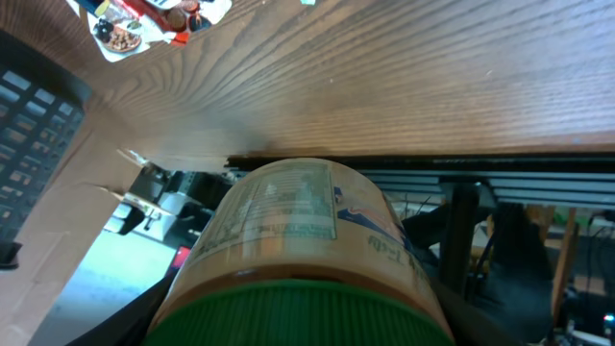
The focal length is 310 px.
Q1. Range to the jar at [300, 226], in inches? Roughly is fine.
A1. 3 inches

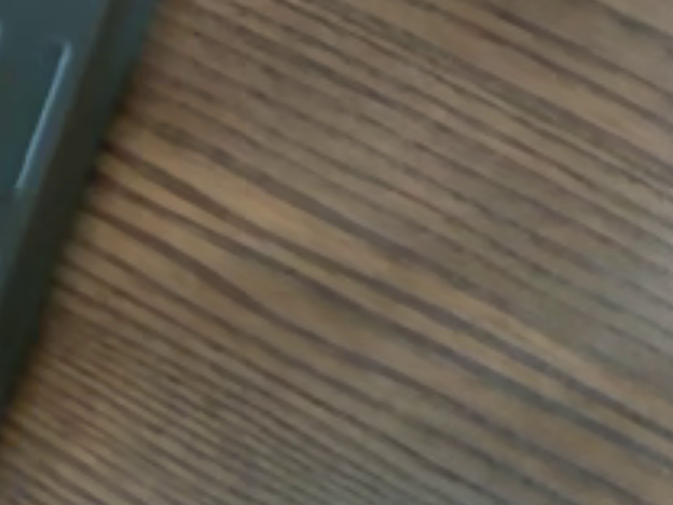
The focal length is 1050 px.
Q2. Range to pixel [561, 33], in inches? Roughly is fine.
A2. 8 inches

